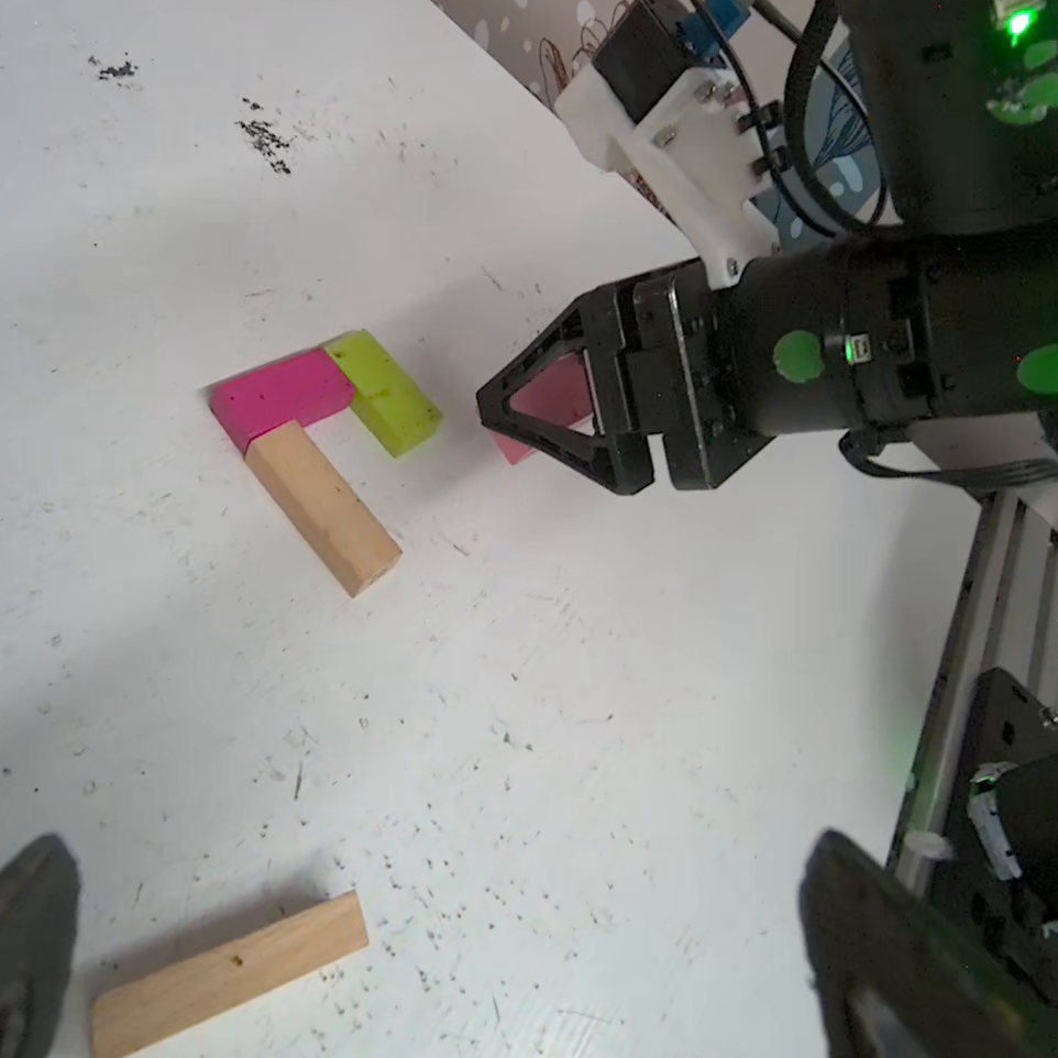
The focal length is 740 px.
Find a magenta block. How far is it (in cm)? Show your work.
Pixel: (297, 390)
Edge pixels: (221, 424), (342, 371)
Apparent size = √((342 - 221)² + (424 - 371)²) = 132 px
True size ≈ 6.3 cm
Depth = focal length · true size / apparent size = 740 · 6.3 / 132 = 35.3 cm
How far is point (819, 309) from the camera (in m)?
0.220
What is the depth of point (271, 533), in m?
0.311
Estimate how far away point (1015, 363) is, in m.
0.189
